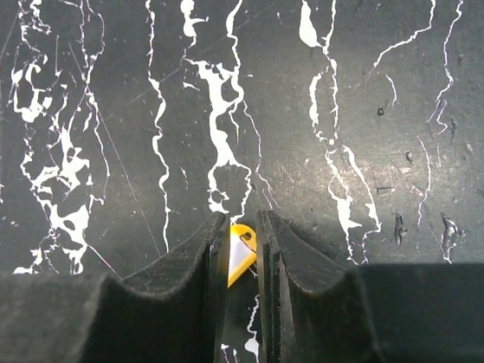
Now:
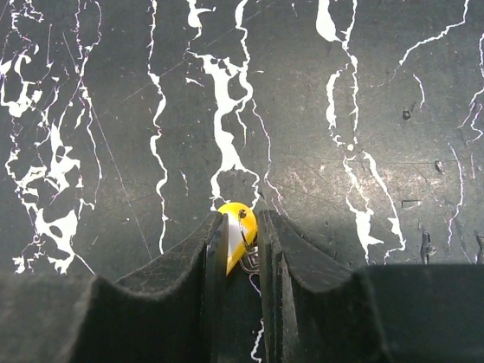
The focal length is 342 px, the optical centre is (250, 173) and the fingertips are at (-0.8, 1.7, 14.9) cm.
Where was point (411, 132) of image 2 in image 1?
[385, 127]
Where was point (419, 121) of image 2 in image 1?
[392, 117]
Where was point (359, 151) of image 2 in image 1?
[339, 145]
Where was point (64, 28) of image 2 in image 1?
[70, 39]
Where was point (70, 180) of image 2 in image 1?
[81, 178]
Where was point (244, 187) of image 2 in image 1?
[238, 180]
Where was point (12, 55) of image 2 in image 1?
[23, 65]
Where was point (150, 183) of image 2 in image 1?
[153, 179]
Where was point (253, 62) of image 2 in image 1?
[243, 67]
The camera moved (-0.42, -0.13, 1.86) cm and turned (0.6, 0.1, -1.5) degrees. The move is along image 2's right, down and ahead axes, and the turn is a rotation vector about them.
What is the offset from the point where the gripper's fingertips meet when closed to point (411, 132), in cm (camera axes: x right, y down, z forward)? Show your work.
Match in image 1: (385, 127)
Lens distortion: small
With the camera's turn undone = (385, 127) rotated by (-0.6, -0.1, 1.5) degrees = (385, 134)
Disparity in x = 385 - 411 = -26 px
Pixels from centre = 385 - 250 = 135 px
Depth = (focal length * move right - pixels from centre * move ahead) / disparity = (342 * (-0.42) - 135 * 1.86) / (-26) = (-143.64 - 251.1) / (-26) = -394.74 / (-26) = 15.2 cm
Right of the camera = (x - centre x) * depth / focal length = (411 - 250) * 15.2 / 342 = 7.2 cm
Down from the camera = (y - centre y) * depth / focal length = (132 - 173) * 15.2 / 342 = -1.8 cm
From the fingertips = (right, down, depth) - fingertips = (7.2, -1.8, 15.2) - (-0.8, 1.7, 14.9) = (8.0, -3.5, 0.3) cm
Would closing now pinch that exact spot? no
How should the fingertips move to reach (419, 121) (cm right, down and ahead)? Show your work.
Match in image 1: (392, 117)
Lens distortion: small
With the camera's turn undone = (392, 117) rotated by (-0.6, -0.1, 1.5) degrees = (392, 124)
Disparity in x = 392 - 419 = -27 px
Pixels from centre = 392 - 250 = 142 px
Depth = (focal length * move right - pixels from centre * move ahead) / disparity = (342 * (-0.42) - 142 * 1.86) / (-27) = (-143.64 - 264.12) / (-27) = -407.76 / (-27) = 15.1 cm
Right of the camera = (x - centre x) * depth / focal length = (419 - 250) * 15.1 / 342 = 7.5 cm
Down from the camera = (y - centre y) * depth / focal length = (121 - 173) * 15.1 / 342 = -2.3 cm
From the fingertips = (right, down, depth) - fingertips = (7.5, -2.3, 15.1) - (-0.8, 1.7, 14.9) = (8.3, -4.0, 0.2) cm
Would closing now pinch that exact spot? no
